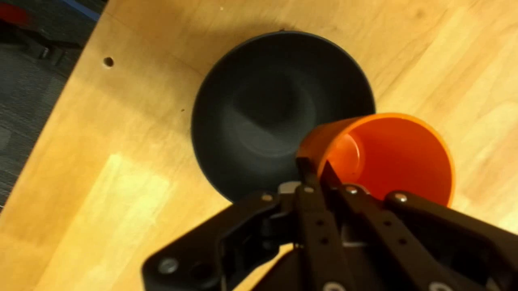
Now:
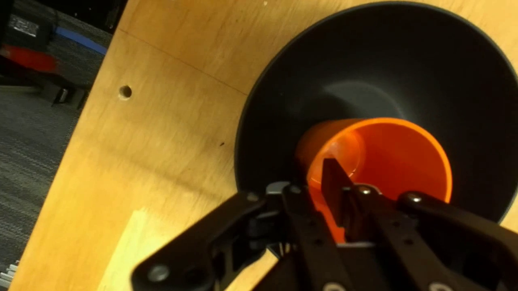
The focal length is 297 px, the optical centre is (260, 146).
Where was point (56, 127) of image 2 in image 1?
[8, 69]
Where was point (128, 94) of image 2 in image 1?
[111, 64]
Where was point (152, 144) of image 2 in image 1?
[128, 105]
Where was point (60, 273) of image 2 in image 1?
[48, 198]
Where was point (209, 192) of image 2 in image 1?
[171, 145]
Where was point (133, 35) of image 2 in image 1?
[116, 19]
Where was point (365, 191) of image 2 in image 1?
on the gripper
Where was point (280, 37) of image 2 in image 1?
[231, 35]
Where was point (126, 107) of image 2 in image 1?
[108, 74]
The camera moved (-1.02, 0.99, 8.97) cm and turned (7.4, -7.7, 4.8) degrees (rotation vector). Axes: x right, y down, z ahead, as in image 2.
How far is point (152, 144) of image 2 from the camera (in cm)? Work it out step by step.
Match in image 1: (128, 105)
Lens distortion: small
Corrected for the turn = (128, 105) rotated by (-7.4, 7.7, -4.8) degrees = (173, 154)
Disparity in x = 173 − 152 = 21 px
Pixels from centre = 173 − 260 = -87 px
Depth = (focal length × move right − pixels from centre × move ahead) / disparity = (297 × (-1.02) − (-87) × 8.97) / 21 = (-302.94 − (-780.39)) / 21 = 477.45 / 21 = 22.7 cm
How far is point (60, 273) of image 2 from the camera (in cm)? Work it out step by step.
Match in image 1: (48, 198)
Lens distortion: small
Corrected for the turn = (48, 198) rotated by (-7.4, 7.7, -4.8) degrees = (104, 248)
Disparity in x = 104 − 60 = 44 px
Pixels from centre = 104 − 260 = -156 px
Depth = (focal length × move right − pixels from centre × move ahead) / disparity = (297 × (-1.02) − (-156) × 8.97) / 44 = (-302.94 − (-1399.32)) / 44 = 1096.38 / 44 = 24.9 cm
